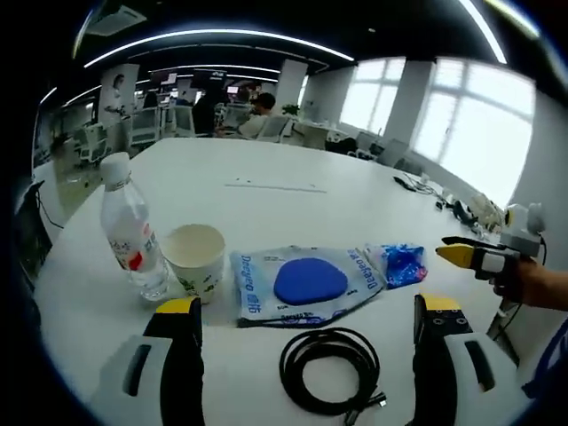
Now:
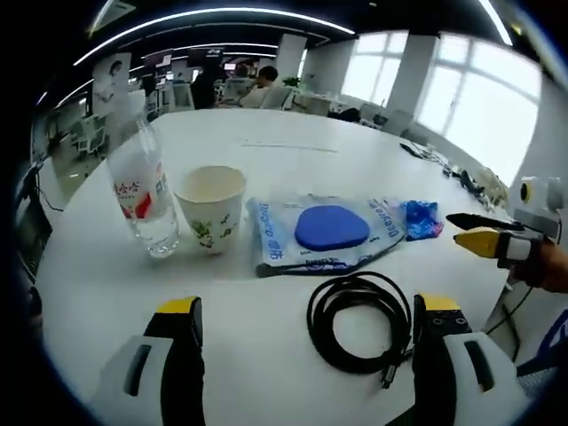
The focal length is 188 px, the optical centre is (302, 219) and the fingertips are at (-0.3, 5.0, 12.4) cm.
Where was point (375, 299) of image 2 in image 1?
[346, 352]
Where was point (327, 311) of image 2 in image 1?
[299, 361]
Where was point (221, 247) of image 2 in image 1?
[205, 298]
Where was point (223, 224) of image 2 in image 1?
[205, 283]
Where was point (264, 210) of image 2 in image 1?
[245, 263]
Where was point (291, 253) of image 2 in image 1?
[268, 307]
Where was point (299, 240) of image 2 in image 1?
[277, 294]
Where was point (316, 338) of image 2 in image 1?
[287, 384]
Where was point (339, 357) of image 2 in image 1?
[307, 400]
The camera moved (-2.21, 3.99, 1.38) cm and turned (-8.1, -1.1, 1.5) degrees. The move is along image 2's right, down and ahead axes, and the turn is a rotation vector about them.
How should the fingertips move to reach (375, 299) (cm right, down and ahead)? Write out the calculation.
In image 1: (346, 352)
Lens distortion: large, but it mostly cancels out here
With the camera's turn undone = (346, 352) rotated by (8.1, 1.1, -1.5) degrees = (349, 315)
Shift in x = 349 − 375 = -26 px
Pixels from centre = 349 − 302 = 47 px
Depth = (focal length × move right − pixels from centre × move ahead) ÷ shift = (188 × (-2.21) − 47 × 1.38) ÷ (-26) = (-415.48 − 64.86) ÷ (-26) = -480.34 ÷ (-26) = 18.5 cm
Right of the camera ≈ 8.2 cm
Down from the camera ≈ 8.9 cm
Offset = (right, down, depth) − fingertips = (8.2, 8.9, 18.5) − (-0.3, 5.0, 12.4) = (8.5, 3.9, 6.1) cm
Between the fingers? no
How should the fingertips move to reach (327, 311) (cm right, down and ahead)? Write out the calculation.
In image 1: (299, 361)
Lens distortion: too large to triangulate
Depth by eye ≈ 16.6 cm
Right of the camera ≈ 2.5 cm
Down from the camera ≈ 9.0 cm
Offset = (right, down, depth) − fingertips = (2.5, 9.0, 16.6) − (-0.3, 5.0, 12.4) = (2.8, 4.0, 4.2) cm
Between the fingers? no
